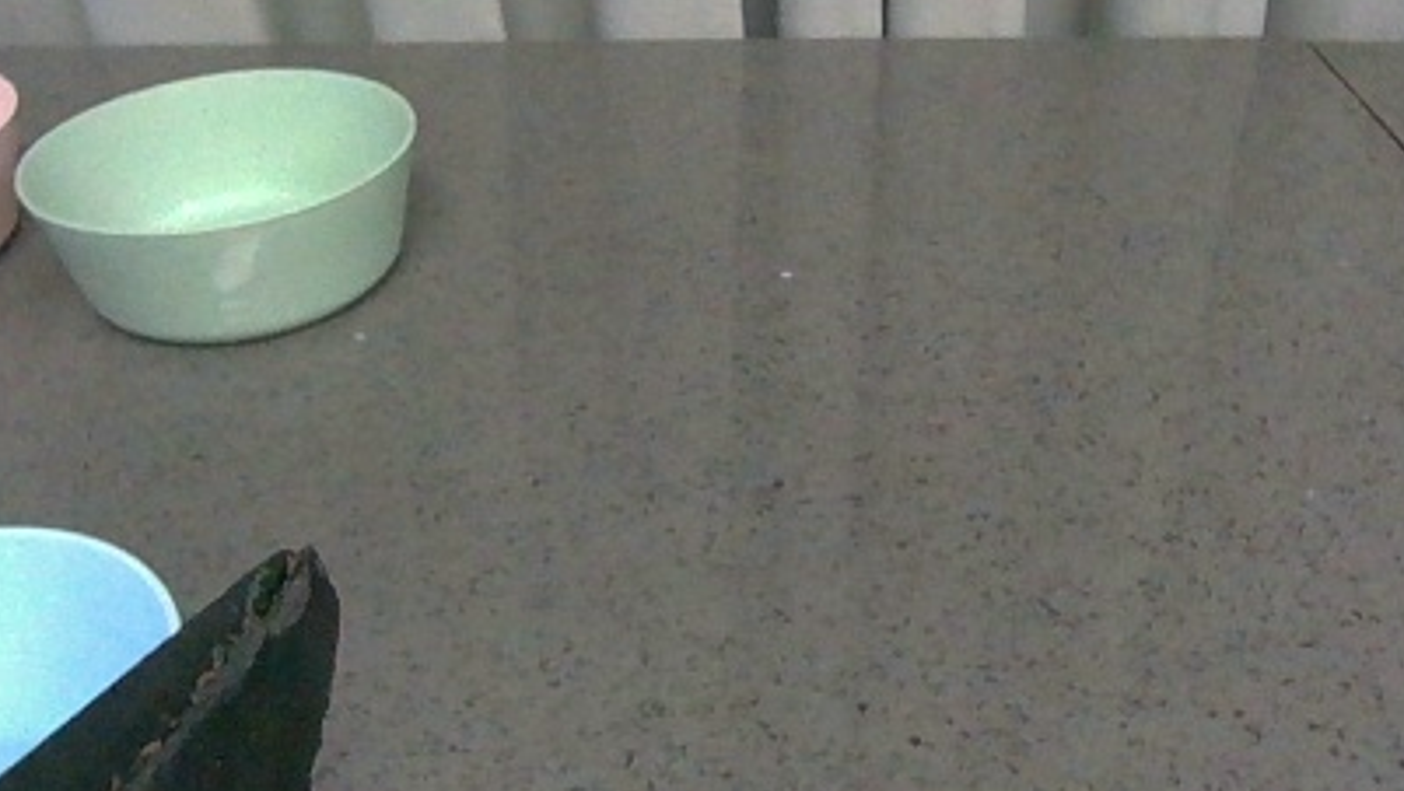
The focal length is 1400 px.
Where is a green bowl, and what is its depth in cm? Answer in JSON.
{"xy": [169, 204], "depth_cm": 46.8}
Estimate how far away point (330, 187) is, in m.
0.48
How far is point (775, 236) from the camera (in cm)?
46.3
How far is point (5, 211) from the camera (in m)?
0.45
